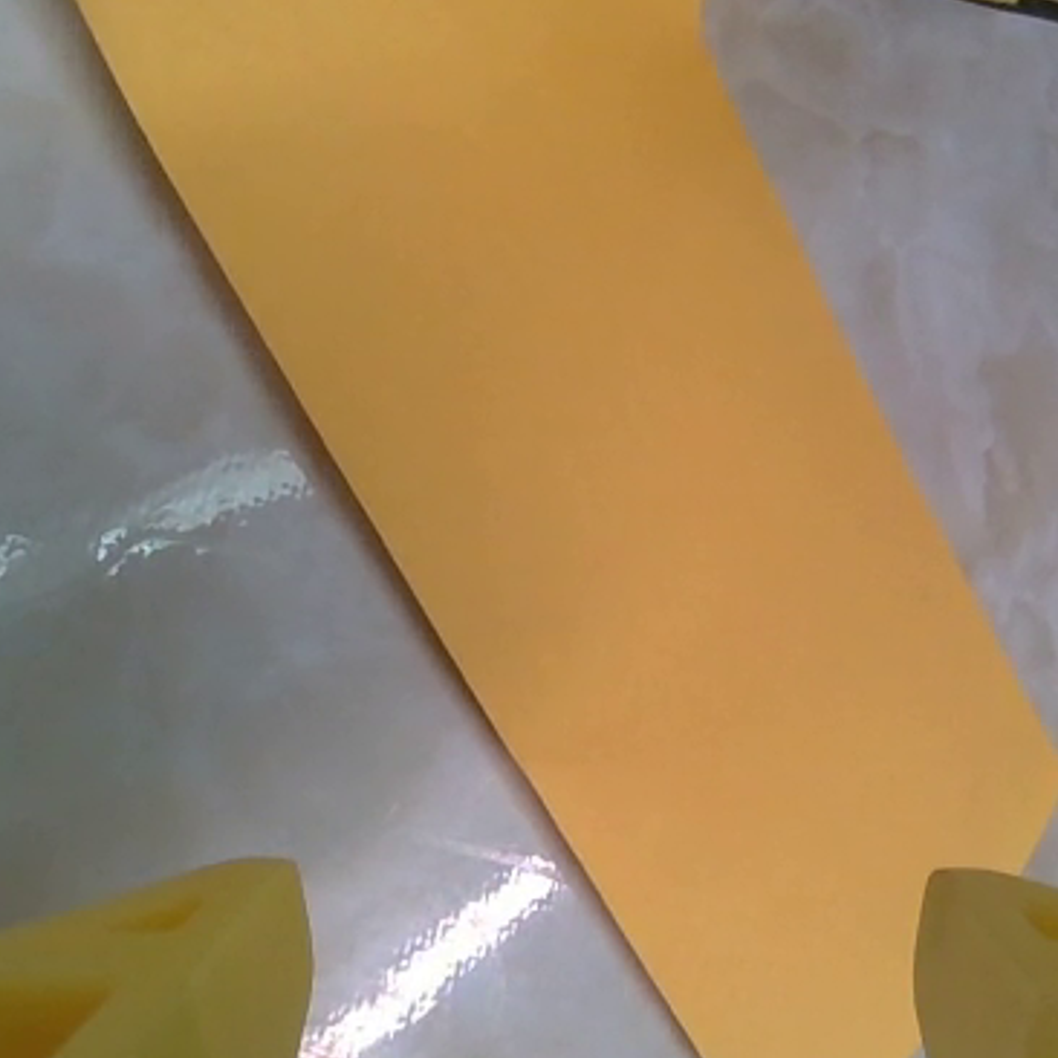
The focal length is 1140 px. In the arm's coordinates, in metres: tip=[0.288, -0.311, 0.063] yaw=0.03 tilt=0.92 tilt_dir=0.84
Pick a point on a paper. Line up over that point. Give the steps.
Paper: pixel (568, 380)
Where the gripper would land: (338, 854)
Offset right in the image ≈ 0.030 m
Offset up in the image ≈ 0.059 m
Image right, in the arm's axes = (cos(yaw), sin(yaw)) = (cos(0.03), sin(0.03)) = (1.000, 0.030)
Image up, in the arm's axes = (-sin(yaw), cos(yaw)) = (-0.030, 1.000)
Move = offset right · image right + offset up · image up = 0.030 · (1.000, 0.030) + 0.059 · (-0.030, 1.000) = (0.028, 0.060) m
Goal = tip + move = (0.288, -0.311) + (0.028, 0.060) = (0.316, -0.251) m
Length of the move = √(0.028² + 0.060²) = 0.066 m
Lined up before the move (within 0.02 m)? 0.066 ≥ 0.02, so no
